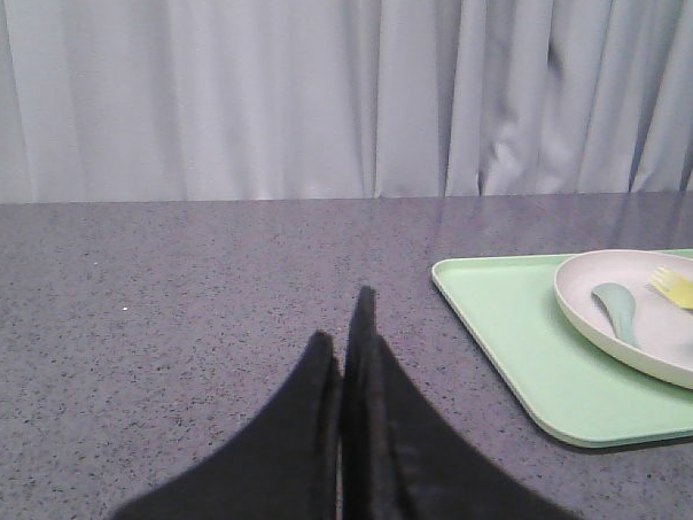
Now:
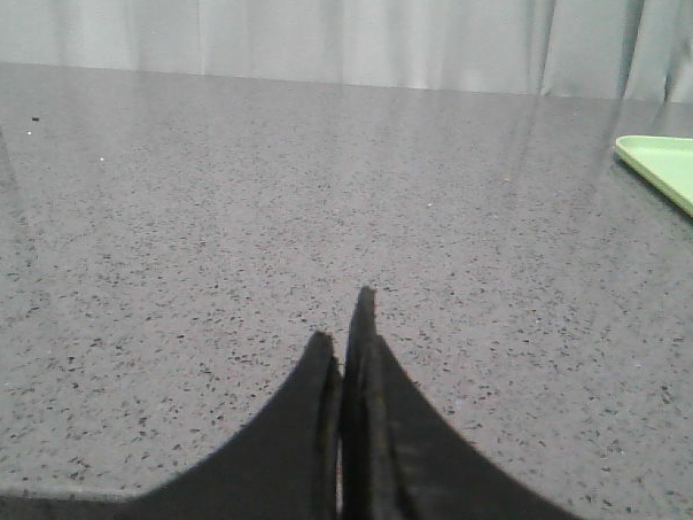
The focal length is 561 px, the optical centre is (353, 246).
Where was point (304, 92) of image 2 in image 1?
[146, 216]
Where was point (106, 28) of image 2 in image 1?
out of view
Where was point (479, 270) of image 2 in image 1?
hidden
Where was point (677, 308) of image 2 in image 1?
hidden
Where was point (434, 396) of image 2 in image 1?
out of view
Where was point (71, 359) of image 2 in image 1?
out of view
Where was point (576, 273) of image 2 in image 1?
hidden
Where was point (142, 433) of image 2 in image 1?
out of view
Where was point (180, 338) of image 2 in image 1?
out of view
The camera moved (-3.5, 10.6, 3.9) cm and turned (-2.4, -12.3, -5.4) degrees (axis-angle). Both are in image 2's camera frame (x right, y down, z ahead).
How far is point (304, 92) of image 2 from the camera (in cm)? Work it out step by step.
Match in image 1: (146, 216)
Lens distortion: small
With the camera's turn undone = (146, 216) rotated by (2.4, 12.3, 5.4) degrees = (279, 182)
Shift in y = 182 - 92 = 90 px
Pixels from centre = 182 - 246 = -64 px
Depth = (focal length * move down - pixels from centre * move ahead) / shift = (561 * 10.6 - (-64) * 3.9) / 90 = (5946.6 - (-249.6)) / 90 = 6196.2 / 90 = 68.8 cm
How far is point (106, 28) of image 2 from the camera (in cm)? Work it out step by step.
Match in image 1: out of view, so can't triangulate
Estimated depth: about 71.8 cm
